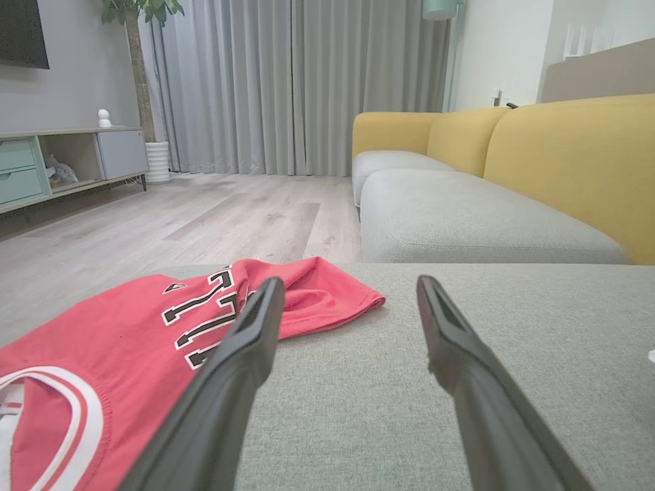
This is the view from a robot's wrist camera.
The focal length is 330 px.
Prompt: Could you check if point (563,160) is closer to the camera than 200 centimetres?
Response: Yes

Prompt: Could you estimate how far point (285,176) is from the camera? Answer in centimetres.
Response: It's about 368.7 centimetres away.

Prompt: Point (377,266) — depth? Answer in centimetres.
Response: 47.0 centimetres, roughly.

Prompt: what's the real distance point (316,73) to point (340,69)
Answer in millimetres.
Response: Close to 246 millimetres.

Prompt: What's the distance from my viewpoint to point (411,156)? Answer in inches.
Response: About 92.4 inches from the camera.

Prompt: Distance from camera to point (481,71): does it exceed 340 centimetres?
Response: No

